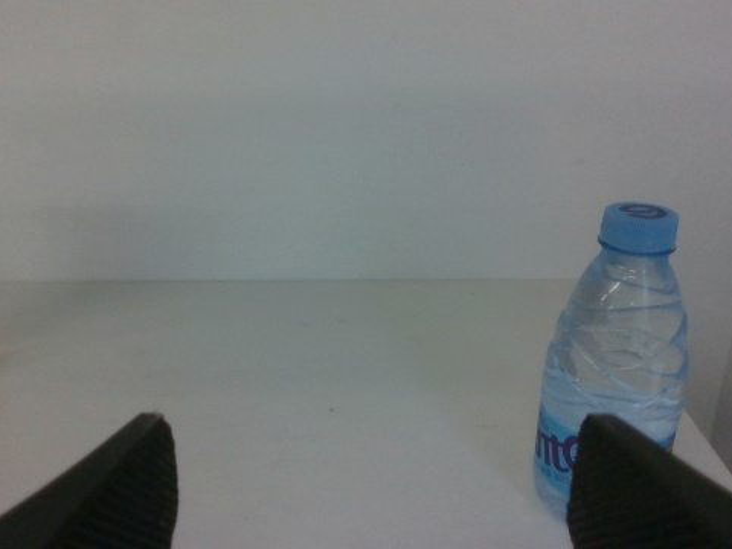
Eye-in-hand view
How far is the spot at (395, 511) from me, looking through this camera, in centimeters? Format: JSON
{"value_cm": 36.9}
I need the actual distance from the spot at (58, 519) to the spot at (395, 511), not the on-screen one. Answer in centimeters. Format: JSON
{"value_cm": 31.0}
depth of the spot at (375, 124)
Answer in centimeters. Format: JSON
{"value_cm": 59.9}
Estimate depth: the spot at (314, 145). Answer in centimeters. Format: JSON
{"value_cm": 60.6}
